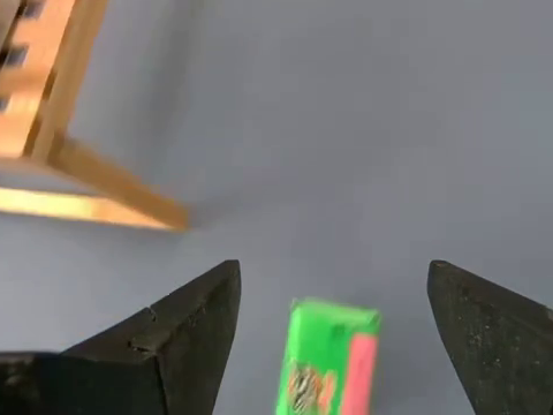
### Tell me the distance from the viewpoint to the spot at x=385, y=130.
[1] 300.5 centimeters [2] 66.1 centimeters [3] 31.0 centimeters [4] 140.9 centimeters
[3]

### How far back from the lens is the spot at x=224, y=110?
[1] 149.3 centimeters [2] 16.5 centimeters [3] 71.7 centimeters [4] 34.4 centimeters
[4]

### Tell me the distance from the viewpoint to the spot at x=21, y=63.
[1] 17.4 centimeters [2] 31.7 centimeters [3] 105.9 centimeters [4] 57.9 centimeters
[1]

### Say the depth of the spot at x=134, y=309.
[1] 14.1 centimeters [2] 9.5 centimeters [3] 20.8 centimeters [4] 30.6 centimeters
[4]

### Depth reading at the spot at x=327, y=221?
[1] 46.2 centimeters [2] 29.7 centimeters [3] 19.1 centimeters
[2]

